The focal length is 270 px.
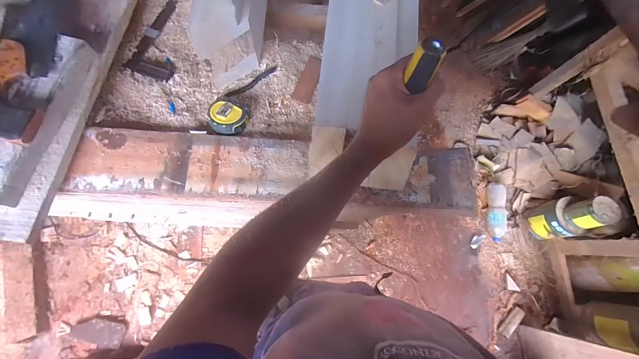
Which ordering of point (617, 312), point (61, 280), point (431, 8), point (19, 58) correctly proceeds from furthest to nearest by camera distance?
point (431, 8) > point (61, 280) > point (617, 312) > point (19, 58)

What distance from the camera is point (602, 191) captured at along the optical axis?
4.015 ft

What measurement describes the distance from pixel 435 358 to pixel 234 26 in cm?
51.9

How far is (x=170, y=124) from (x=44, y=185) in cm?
20.7

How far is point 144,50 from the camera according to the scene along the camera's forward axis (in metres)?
0.572

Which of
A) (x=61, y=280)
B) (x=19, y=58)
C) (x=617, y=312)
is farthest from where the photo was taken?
(x=61, y=280)

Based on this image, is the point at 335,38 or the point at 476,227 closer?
the point at 335,38

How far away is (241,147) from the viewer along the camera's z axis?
0.499 metres

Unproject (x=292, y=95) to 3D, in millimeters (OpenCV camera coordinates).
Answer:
(-55, -170, 556)

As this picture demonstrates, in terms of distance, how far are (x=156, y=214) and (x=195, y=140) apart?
46.0cm

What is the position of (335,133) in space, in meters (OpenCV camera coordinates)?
(0.026, -0.075, 0.449)

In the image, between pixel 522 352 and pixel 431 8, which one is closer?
pixel 522 352

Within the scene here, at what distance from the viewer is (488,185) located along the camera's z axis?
55.41 inches

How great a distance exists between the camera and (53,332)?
1.123 m

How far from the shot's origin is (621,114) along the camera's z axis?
185 millimetres

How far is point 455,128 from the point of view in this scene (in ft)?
4.955

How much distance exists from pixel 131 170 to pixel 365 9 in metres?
0.509

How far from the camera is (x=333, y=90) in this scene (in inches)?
18.08

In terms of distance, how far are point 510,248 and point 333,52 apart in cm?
138.6

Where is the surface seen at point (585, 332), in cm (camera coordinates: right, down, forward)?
(112.1, 64.4, 115.5)

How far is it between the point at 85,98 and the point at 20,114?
3.76 inches

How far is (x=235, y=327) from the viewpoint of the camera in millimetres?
241
